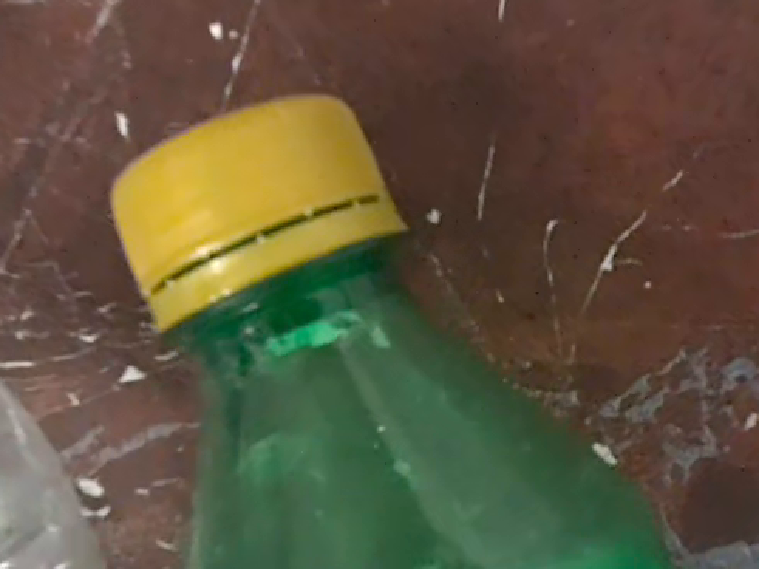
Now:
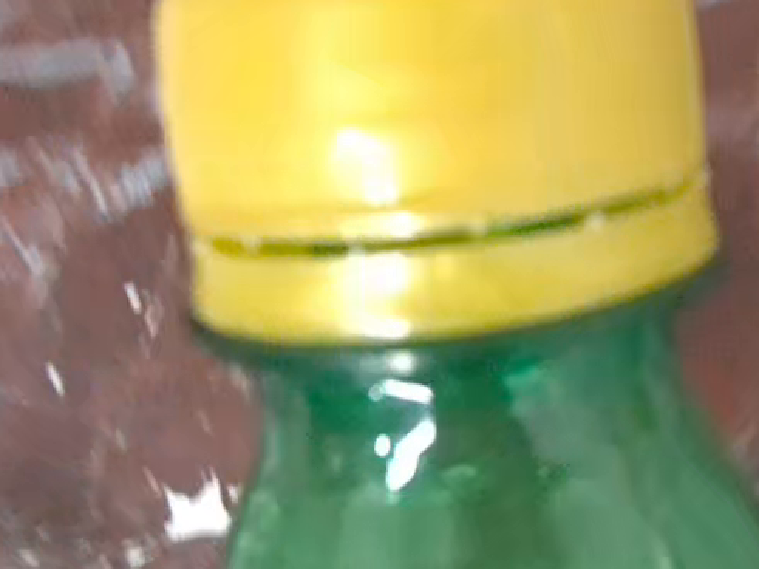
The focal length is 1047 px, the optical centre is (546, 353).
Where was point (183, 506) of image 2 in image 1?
hidden
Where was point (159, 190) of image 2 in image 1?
out of view
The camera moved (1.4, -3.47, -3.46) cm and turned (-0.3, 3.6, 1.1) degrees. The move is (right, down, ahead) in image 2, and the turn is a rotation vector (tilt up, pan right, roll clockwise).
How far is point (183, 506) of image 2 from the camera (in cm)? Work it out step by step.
Same point in image 1: hidden, so can't triangulate
Estimated depth ~ 18.5 cm
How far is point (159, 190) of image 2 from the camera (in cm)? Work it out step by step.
Same point in image 1: out of view, so can't triangulate
Estimated depth ~ 18.4 cm
